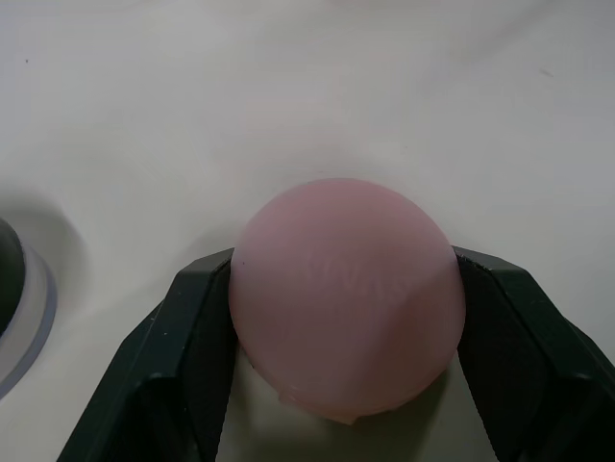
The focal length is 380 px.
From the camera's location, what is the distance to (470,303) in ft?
0.26

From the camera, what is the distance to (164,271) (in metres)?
0.10

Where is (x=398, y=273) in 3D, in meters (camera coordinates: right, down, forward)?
(0.019, 0.009, 0.077)

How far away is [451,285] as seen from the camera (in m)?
0.08

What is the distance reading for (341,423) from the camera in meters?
0.08

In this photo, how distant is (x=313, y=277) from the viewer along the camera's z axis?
0.252 ft

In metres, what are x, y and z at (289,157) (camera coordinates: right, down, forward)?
(-0.006, -0.024, 0.129)

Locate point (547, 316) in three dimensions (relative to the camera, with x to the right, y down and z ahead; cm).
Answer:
(3.9, 1.4, 6.1)

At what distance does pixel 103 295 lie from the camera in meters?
0.10

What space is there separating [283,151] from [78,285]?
7.4 cm

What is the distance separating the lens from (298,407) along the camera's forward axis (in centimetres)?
8.6

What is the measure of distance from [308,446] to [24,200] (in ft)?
0.36

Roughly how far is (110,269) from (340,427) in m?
0.07

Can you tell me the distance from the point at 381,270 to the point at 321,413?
0.098ft

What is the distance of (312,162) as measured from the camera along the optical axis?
0.13 m

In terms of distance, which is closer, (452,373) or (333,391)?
(333,391)

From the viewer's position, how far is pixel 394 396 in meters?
0.07

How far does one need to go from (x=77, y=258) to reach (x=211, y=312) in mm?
60
